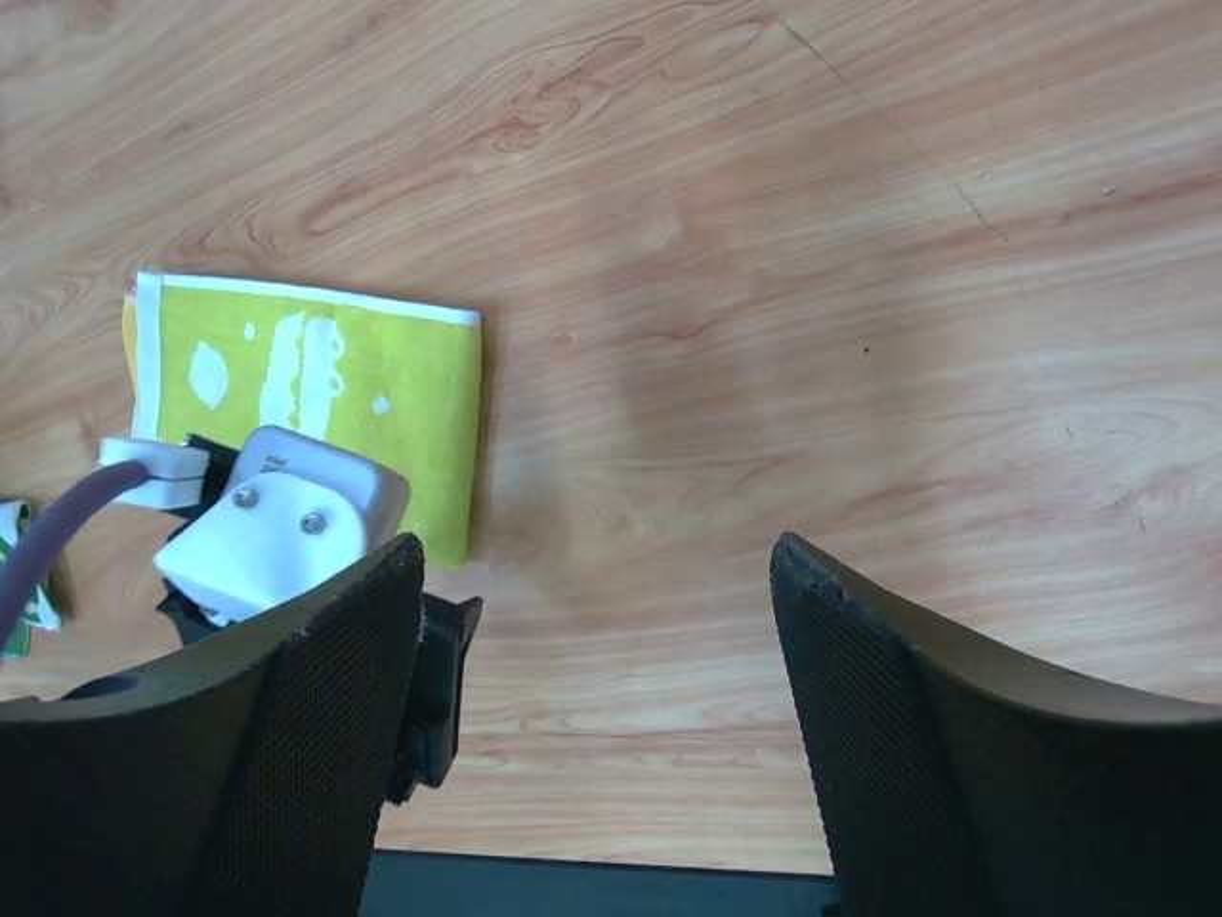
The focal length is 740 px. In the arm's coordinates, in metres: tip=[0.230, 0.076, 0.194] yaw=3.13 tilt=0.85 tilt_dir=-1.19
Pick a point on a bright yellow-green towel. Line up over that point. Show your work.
Bright yellow-green towel: at (375, 377)
Where the gripper would land: (776, 464)
Offset right in the image ~ -0.202 m
Offset up in the image ~ 0.039 m
Image right, in the arm's axes = (cos(yaw), sin(yaw)) = (cos(3.13), sin(3.13)) = (-1.000, 0.012)
Image up, in the arm's axes = (-sin(yaw), cos(yaw)) = (-0.012, -1.000)
Move = offset right * image right + offset up * image up = -0.202 * (-1.000, 0.012) + 0.039 * (-0.012, -1.000) = (0.202, -0.041) m
Goal = tip + move = (0.230, 0.076) + (0.202, -0.041) = (0.432, 0.035) m
Distance to move = sqrt(0.202**2 + (-0.041)**2) = 0.206 m
Already lined up (within 0.02 m)? 0.206 >= 0.02, so no
